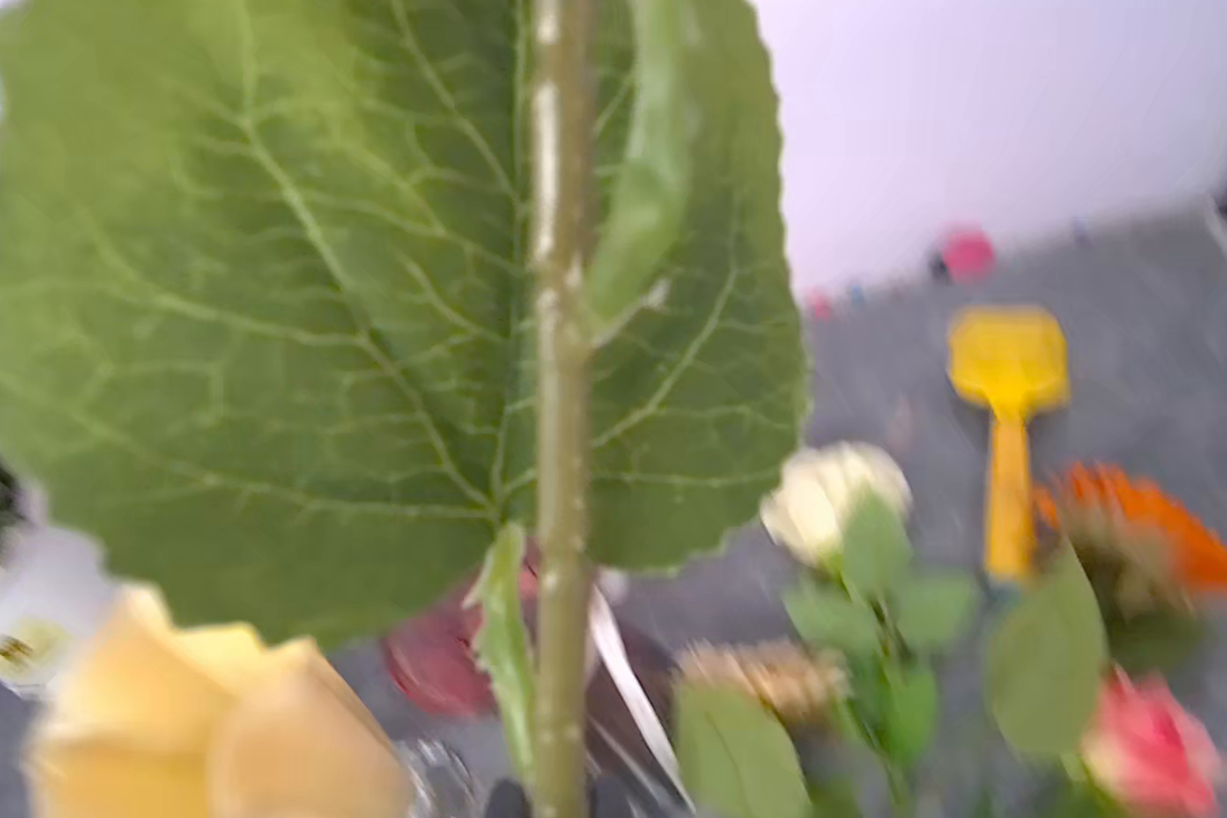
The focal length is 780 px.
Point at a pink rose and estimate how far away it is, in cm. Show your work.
Location: (1151, 756)
Edges: (1138, 817), (1171, 694)
Span in the image = √((1171 − 1138)² + (817 − 694)²) = 127 px
True span ≈ 5.7 cm
Distance from the camera = focal length × true span ÷ span in the image = 780 × 5.7 ÷ 127 = 35.0 cm
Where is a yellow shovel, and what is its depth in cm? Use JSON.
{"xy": [1012, 360], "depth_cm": 51.7}
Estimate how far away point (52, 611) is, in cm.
63.5
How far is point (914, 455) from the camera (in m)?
0.53
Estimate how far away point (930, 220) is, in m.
0.56
